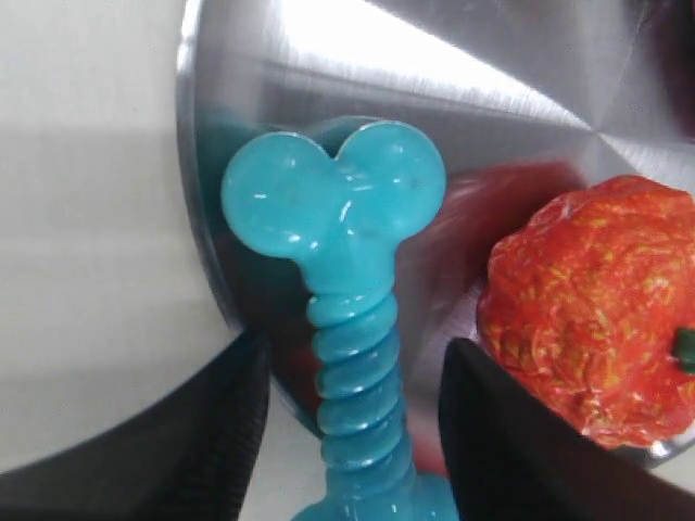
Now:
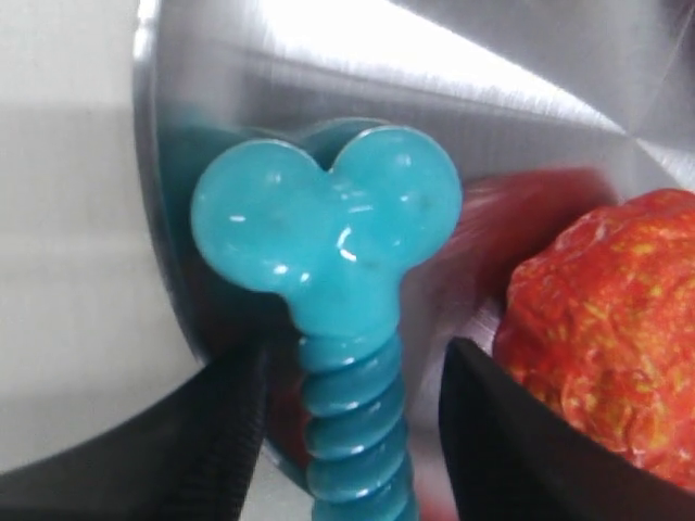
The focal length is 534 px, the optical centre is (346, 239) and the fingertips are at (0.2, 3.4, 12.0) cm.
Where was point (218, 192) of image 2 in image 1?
[243, 174]
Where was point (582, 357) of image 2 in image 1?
[548, 313]
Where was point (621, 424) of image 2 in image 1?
[581, 367]
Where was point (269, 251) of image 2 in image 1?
[285, 223]
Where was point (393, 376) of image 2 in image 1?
[388, 328]
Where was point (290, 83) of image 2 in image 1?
[302, 87]
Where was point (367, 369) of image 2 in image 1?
[366, 322]
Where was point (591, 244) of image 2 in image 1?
[557, 221]
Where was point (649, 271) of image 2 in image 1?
[603, 240]
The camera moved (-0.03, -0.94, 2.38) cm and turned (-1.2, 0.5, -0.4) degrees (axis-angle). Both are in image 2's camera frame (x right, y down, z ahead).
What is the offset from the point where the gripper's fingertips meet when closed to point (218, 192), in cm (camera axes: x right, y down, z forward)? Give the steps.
In image 1: (243, 174)
Lens distortion: small
Corrected for the turn = (243, 174) rotated by (1.2, -0.5, 0.4) degrees = (238, 162)
Disparity in y = 162 - 192 = -30 px
Pixels from centre = 162 - 239 = -77 px
Depth = (focal length · move down - pixels from centre · move ahead) / disparity = (534 · (-0.94) - (-77) · 2.38) / (-30) = (-501.96 - (-183.26)) / (-30) = -318.7 / (-30) = 10.6 cm
Right of the camera = (x - centre x) · depth / focal length = (218 - 346) · 10.6 / 534 = -2.5 cm
Down from the camera = (y - centre y) · depth / focal length = (192 - 239) · 10.6 / 534 = -0.9 cm
From the fingertips = (right, down, depth) - fingertips = (-2.5, -0.9, 10.6) - (0.2, 3.4, 12.0) = (-2.7, -4.3, -1.4) cm
Would closing now pinch that exact spot? no
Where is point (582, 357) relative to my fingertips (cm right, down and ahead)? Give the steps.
In image 1: (548, 313)
Lens distortion: small
Corrected for the turn = (548, 313) rotated by (1.2, -0.5, 0.4) degrees = (542, 303)
Disparity in y = 303 - 357 = -54 px
Pixels from centre = 303 - 239 = 64 px
Depth = (focal length · move down - pixels from centre · move ahead) / disparity = (534 · (-0.94) - 64 · 2.38) / (-54) = (-501.96 - 152.32) / (-54) = -654.28 / (-54) = 12.1 cm
Right of the camera = (x - centre x) · depth / focal length = (582 - 346) · 12.1 / 534 = 5.3 cm
Down from the camera = (y - centre y) · depth / focal length = (357 - 239) · 12.1 / 534 = 2.7 cm
From the fingertips = (right, down, depth) - fingertips = (5.3, 2.7, 12.1) - (0.2, 3.4, 12.0) = (5.1, -0.7, 0.1) cm
Would closing now pinch that exact spot? no
